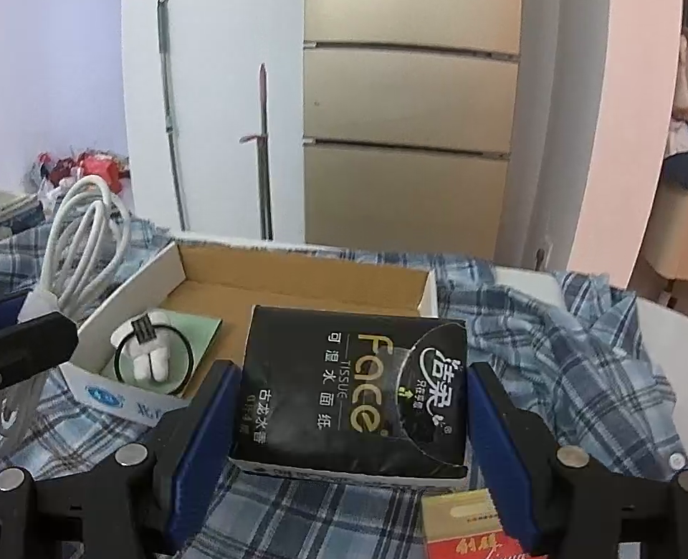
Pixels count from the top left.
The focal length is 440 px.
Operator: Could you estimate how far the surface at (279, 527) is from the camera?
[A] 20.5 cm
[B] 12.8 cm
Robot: A
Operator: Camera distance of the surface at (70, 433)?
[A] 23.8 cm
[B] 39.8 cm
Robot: A
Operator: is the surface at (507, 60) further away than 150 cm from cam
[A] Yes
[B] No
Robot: B
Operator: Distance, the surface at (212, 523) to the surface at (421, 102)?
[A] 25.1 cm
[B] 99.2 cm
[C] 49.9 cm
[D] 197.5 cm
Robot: B
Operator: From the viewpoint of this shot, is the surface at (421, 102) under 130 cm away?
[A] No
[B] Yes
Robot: B
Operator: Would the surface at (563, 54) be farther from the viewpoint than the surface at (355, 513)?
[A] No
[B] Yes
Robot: B
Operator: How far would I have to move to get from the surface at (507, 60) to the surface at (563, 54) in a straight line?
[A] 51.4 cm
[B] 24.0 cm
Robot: A
